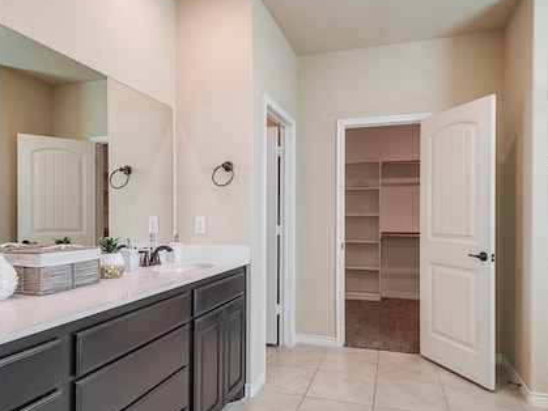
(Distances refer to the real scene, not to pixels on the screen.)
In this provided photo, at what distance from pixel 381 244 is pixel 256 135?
3543 millimetres

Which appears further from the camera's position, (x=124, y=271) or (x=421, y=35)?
(x=421, y=35)

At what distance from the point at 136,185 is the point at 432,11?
2.52m

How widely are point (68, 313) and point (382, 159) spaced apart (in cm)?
499

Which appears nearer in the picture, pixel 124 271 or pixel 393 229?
pixel 124 271

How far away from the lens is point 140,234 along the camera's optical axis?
2.43 metres

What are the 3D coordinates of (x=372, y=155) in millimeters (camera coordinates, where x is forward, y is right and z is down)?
(5563, 1462, -739)

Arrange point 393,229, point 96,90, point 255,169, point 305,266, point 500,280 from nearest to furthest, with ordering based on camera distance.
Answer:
point 96,90 < point 255,169 < point 500,280 < point 305,266 < point 393,229

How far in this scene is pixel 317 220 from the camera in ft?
11.8

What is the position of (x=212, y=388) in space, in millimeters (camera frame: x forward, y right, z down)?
(2029, -337, 1008)

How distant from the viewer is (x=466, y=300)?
2.74 m

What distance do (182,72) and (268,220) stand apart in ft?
4.66

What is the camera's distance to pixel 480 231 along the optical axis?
2643 millimetres

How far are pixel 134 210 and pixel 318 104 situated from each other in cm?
207

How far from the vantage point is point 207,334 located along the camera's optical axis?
6.50ft

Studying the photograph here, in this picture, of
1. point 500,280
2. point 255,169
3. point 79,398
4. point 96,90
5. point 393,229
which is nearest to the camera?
point 79,398

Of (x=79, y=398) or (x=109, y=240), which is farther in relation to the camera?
(x=109, y=240)

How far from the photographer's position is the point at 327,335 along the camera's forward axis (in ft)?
11.4

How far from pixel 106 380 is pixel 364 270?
15.1 feet

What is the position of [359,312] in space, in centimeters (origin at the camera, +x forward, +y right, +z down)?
(469, 109, 137)

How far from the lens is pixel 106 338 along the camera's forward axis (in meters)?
1.32

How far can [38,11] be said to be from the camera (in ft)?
5.81

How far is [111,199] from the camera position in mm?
2243
